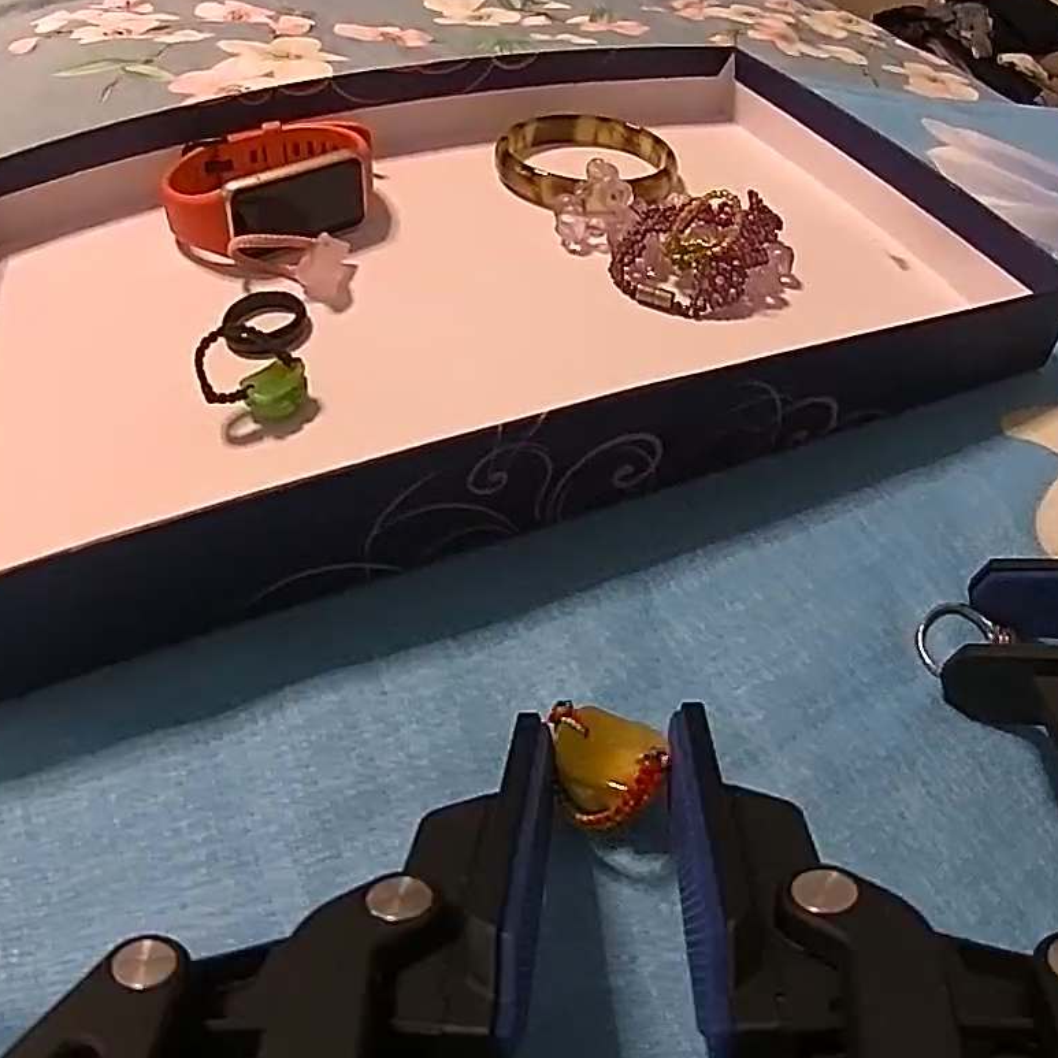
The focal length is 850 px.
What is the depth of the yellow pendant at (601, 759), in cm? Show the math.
Physical size ≈ 1.8 cm
Edge pixels: (580, 824), (617, 715)
Size in pixels = √((617 - 580)² + (824 - 715)²) = 115 px
Distance from the camera = focal length · physical size / size in pixels = 850 · 1.8 / 115 = 13.3 cm
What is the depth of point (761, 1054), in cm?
6.6
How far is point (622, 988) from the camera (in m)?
0.111
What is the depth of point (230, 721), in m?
0.131
